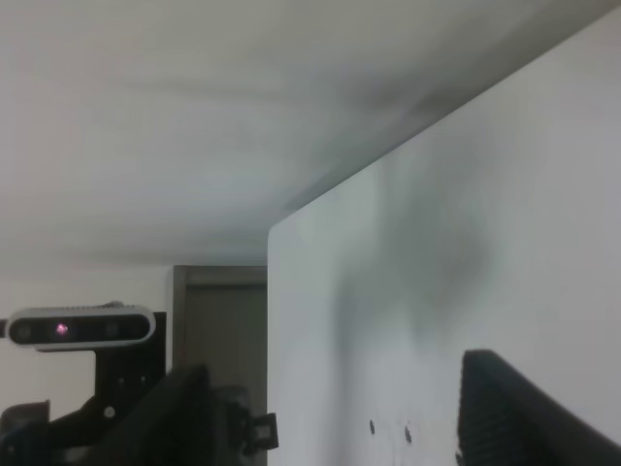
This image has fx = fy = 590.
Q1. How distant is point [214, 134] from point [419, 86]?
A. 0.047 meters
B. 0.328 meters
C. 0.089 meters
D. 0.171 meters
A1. D.

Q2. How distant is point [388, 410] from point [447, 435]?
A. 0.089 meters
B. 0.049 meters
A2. A.

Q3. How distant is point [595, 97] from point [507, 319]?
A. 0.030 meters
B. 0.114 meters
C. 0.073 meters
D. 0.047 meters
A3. B.

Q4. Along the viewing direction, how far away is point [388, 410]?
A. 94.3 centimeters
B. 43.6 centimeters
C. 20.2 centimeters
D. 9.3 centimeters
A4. B.

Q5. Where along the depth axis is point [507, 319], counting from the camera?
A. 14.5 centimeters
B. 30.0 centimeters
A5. B.

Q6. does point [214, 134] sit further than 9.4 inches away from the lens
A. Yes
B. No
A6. A.

